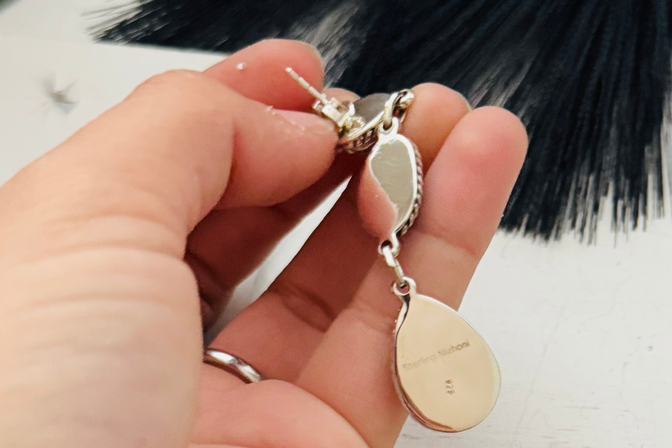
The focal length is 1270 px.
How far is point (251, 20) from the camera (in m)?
0.243
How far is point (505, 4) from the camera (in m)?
0.246
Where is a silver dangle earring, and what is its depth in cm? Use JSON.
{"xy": [422, 322], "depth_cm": 19.3}
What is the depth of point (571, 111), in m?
0.235
